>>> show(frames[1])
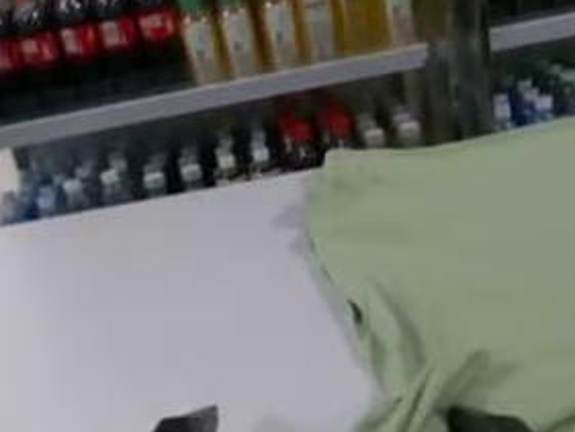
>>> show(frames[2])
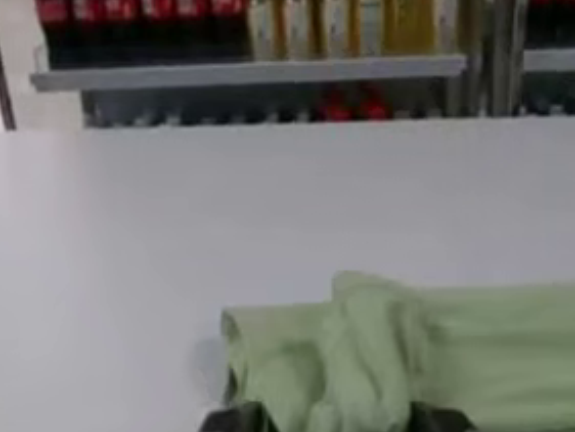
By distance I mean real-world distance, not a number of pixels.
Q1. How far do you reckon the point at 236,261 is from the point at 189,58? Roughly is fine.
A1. 4 ft

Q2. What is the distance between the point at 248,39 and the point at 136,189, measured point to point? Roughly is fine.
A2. Approximately 3 ft.

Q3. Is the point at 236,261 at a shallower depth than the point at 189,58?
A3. Yes.

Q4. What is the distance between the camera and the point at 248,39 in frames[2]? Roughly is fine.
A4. About 4 ft from the camera.

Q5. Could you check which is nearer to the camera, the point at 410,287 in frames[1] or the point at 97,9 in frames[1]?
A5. The point at 410,287 in frames[1], it seems.

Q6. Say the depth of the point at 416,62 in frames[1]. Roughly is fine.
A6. The camera is 4 ft from the point at 416,62 in frames[1].

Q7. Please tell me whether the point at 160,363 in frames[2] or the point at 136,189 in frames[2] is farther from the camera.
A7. the point at 136,189 in frames[2]

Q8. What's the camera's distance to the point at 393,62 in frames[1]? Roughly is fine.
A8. 4 ft or so.

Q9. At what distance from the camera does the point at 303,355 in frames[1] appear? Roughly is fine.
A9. 1 ft, roughly.

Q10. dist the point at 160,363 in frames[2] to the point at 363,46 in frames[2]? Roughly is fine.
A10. Close to 4 ft.

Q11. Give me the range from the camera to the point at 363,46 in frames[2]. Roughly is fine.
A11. That's 4 ft.

